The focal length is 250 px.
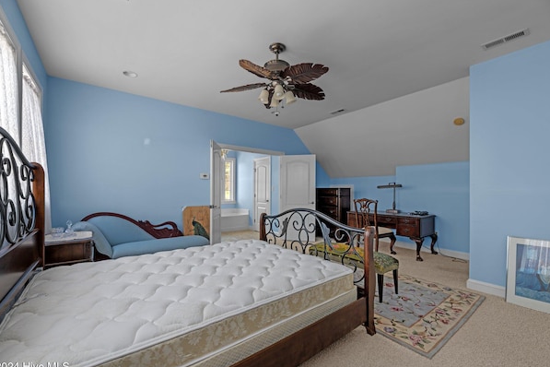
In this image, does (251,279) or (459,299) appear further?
(459,299)

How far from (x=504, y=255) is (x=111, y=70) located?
5.17 m

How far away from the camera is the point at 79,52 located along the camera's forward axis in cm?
276

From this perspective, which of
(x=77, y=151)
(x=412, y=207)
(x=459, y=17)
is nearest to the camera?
(x=459, y=17)

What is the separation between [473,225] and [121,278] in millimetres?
3690

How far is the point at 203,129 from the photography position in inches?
183

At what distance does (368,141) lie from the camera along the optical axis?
5187 mm

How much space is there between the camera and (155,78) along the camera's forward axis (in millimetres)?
3406

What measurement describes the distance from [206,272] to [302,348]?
796mm

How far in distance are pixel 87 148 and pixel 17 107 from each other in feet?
5.43

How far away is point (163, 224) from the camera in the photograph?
13.5 ft

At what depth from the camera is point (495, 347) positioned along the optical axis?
187 centimetres

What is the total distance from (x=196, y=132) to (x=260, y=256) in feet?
10.3

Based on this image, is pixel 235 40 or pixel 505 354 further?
pixel 235 40

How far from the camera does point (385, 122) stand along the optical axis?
456cm

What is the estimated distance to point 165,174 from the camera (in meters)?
4.21

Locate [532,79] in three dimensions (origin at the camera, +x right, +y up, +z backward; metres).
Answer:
(2.72, 1.09, -2.58)

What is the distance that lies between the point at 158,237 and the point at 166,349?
332 cm

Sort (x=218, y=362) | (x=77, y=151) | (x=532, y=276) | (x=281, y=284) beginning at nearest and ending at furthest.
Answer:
(x=218, y=362)
(x=281, y=284)
(x=532, y=276)
(x=77, y=151)

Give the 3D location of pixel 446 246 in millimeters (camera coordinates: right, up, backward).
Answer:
(3231, -1193, -4588)

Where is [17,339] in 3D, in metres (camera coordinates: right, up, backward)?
(-0.99, -0.60, -0.97)

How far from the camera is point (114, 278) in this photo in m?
1.63
